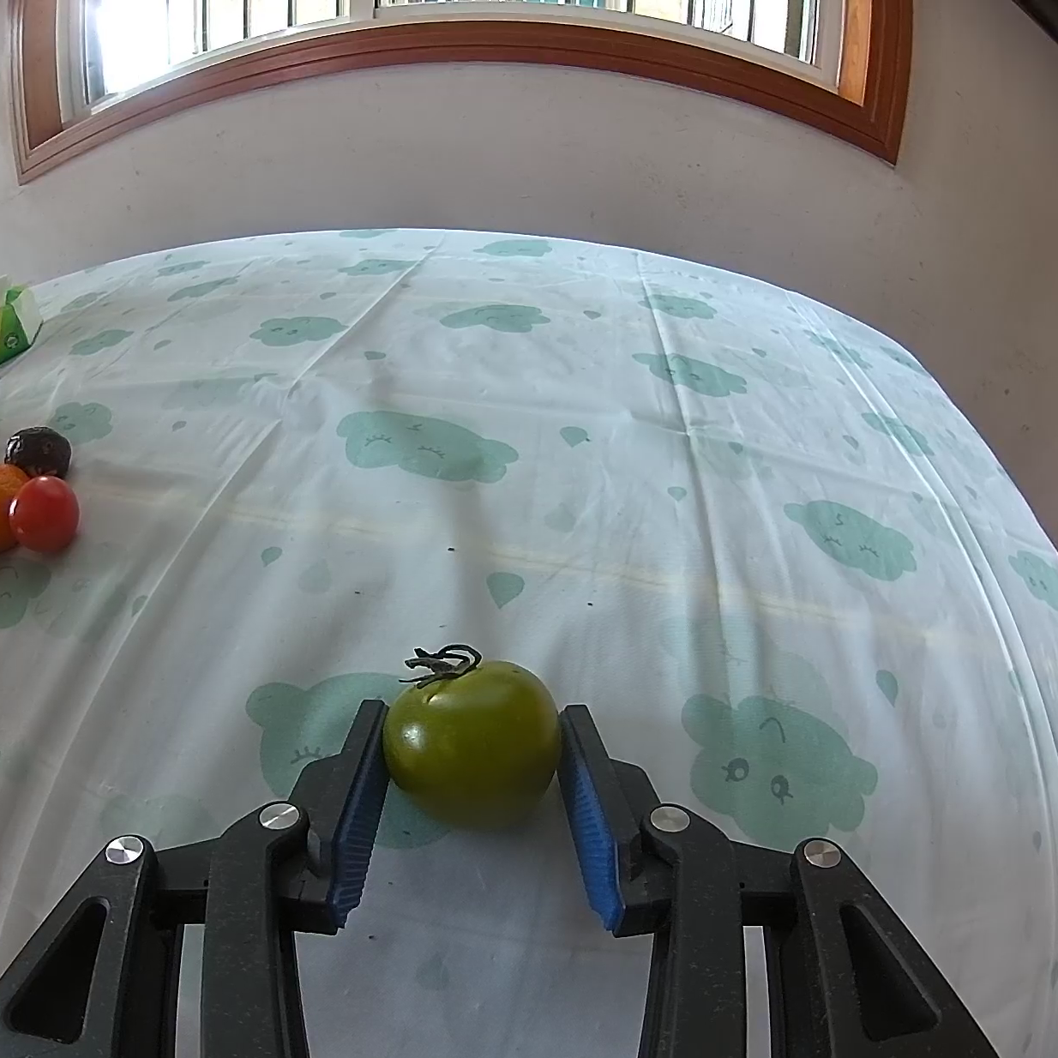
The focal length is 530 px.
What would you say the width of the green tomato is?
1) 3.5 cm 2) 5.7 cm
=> 1
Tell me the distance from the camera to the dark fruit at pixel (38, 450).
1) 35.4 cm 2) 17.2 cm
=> 2
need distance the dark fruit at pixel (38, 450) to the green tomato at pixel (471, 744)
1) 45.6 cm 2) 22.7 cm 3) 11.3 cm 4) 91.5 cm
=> 2
